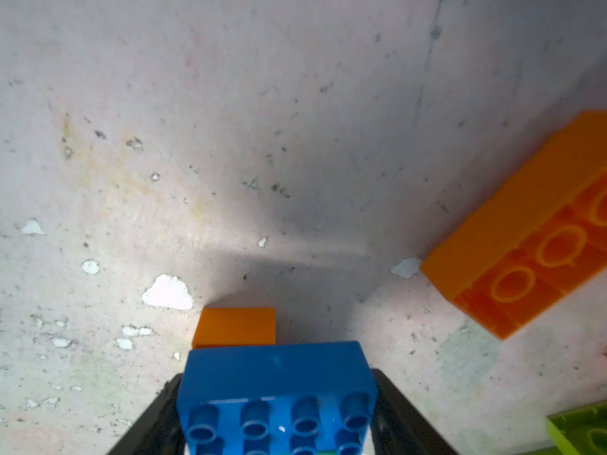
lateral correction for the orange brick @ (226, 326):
Left.
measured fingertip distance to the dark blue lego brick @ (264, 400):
0.02 meters.
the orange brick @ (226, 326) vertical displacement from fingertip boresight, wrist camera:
Up by 0.01 meters.
